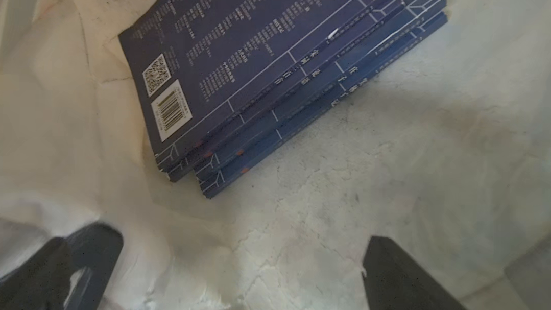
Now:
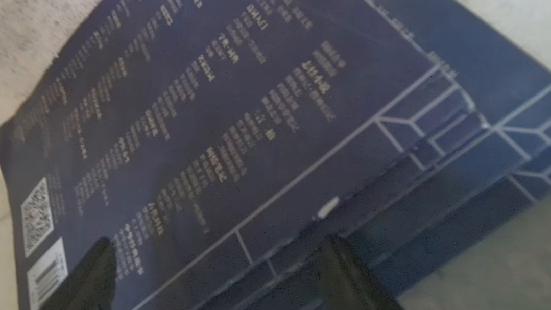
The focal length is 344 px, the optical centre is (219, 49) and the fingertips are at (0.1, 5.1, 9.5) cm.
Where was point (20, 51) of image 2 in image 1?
out of view
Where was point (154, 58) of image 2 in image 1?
out of view
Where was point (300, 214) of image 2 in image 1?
[319, 39]
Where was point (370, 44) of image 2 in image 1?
out of view
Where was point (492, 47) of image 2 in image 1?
out of view
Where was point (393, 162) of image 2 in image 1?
[362, 13]
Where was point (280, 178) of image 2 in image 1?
[311, 26]
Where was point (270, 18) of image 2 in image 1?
out of view
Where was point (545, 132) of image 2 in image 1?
[425, 6]
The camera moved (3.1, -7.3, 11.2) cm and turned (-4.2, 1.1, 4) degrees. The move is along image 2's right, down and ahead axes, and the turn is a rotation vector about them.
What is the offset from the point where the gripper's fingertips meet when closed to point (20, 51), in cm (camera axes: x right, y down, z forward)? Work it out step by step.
Same point in image 1: out of view, so can't triangulate
Depth ≈ 16.6 cm
Right of the camera = (x − centre x) × depth / focal length = (20 − 219) × 16.6 / 344 = -9.6 cm
Down from the camera = (y − centre y) × depth / focal length = (51 − 49) × 16.6 / 344 = 0.1 cm
Offset = (right, down, depth) − fingertips = (-9.6, 0.1, 16.6) − (0.1, 5.1, 9.5) = (-9.7, -5.0, 7.1) cm
Between the fingers? no
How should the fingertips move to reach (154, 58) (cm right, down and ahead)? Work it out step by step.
Same point in image 1: out of view, so can't triangulate
Depth ≈ 14.0 cm
Right of the camera = (x − centre x) × depth / focal length = (154 − 219) × 14.0 / 344 = -2.6 cm
Down from the camera = (y − centre y) × depth / focal length = (58 − 49) × 14.0 / 344 = 0.4 cm
Offset = (right, down, depth) − fingertips = (-2.6, 0.4, 14.0) − (0.1, 5.1, 9.5) = (-2.7, -4.7, 4.5) cm
Between the fingers? no
